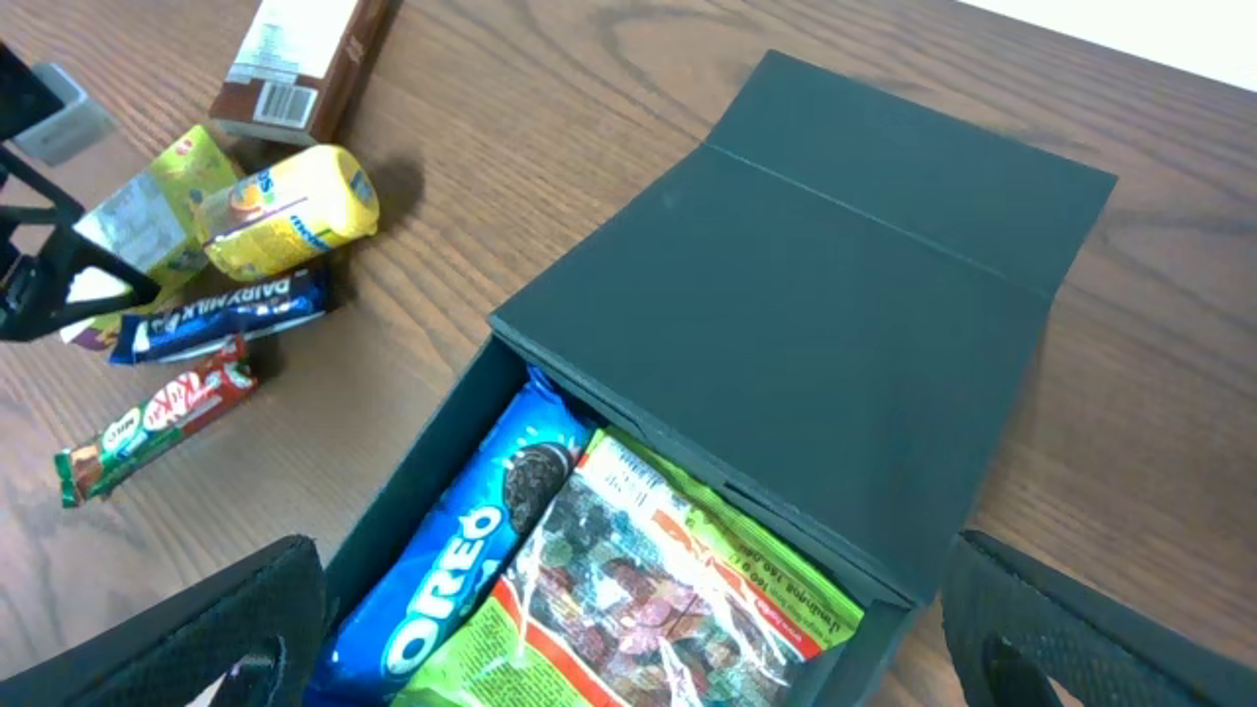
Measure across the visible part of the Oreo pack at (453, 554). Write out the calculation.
Actual span ≈ 4.2 cm
Edge pixels: (419, 529), (492, 583)
Apparent span = √((492 − 419)² + (583 − 529)²) = 91 px
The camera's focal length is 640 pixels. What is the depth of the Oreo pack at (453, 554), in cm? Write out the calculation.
Distance from the camera = focal length × actual span / apparent span = 640 × 4.2 / 91 = 29.5 cm
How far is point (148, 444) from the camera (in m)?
0.373
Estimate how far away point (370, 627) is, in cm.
27.9
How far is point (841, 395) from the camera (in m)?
0.261
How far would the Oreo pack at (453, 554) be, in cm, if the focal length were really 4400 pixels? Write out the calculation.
Distance from the camera = focal length × actual span / apparent span = 4400 × 4.2 / 91 = 203.1 cm
